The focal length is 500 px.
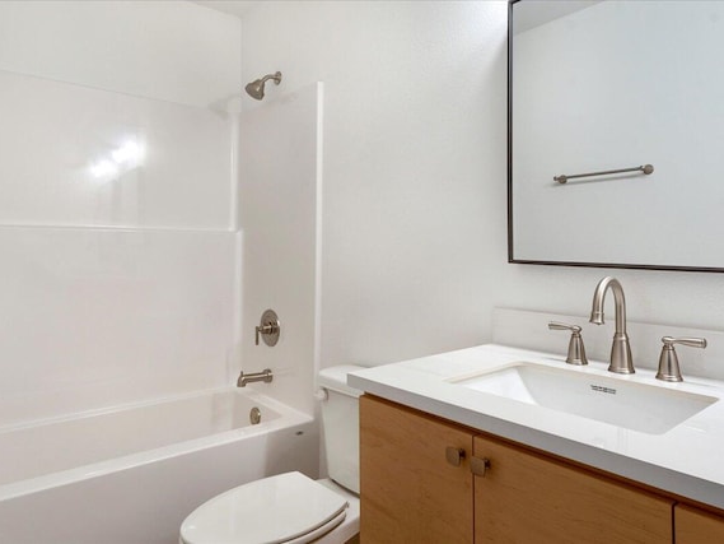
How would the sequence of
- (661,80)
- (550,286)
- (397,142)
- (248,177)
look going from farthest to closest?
(248,177), (397,142), (550,286), (661,80)

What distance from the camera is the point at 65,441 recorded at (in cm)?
205

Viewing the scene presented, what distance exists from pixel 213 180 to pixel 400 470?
2023 millimetres

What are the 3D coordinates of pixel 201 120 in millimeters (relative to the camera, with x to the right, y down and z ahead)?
(-827, -780, 2550)

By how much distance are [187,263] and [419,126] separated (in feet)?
4.55

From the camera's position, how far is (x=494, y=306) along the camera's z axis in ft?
4.84

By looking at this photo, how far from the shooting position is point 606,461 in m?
0.67

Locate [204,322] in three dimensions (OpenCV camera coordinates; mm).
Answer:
(-808, 261, 2534)

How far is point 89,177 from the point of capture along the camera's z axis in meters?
2.20

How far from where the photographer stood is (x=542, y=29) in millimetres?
1342

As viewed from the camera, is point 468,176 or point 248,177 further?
point 248,177

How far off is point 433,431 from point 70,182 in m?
1.99

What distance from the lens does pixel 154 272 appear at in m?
2.36

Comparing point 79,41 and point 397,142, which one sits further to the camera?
point 79,41

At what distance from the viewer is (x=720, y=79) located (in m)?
1.03

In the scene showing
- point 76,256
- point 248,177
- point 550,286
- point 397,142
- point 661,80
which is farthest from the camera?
point 248,177

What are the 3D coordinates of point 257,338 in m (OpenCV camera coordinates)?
(-0.49, 0.31, 2.35)

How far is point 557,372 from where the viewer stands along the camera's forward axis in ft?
3.76

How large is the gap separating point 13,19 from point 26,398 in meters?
1.55

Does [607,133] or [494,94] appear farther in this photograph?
[494,94]

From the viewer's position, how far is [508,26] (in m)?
1.40

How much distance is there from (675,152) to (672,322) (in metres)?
0.38

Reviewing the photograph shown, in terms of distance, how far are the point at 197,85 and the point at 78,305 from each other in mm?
1228
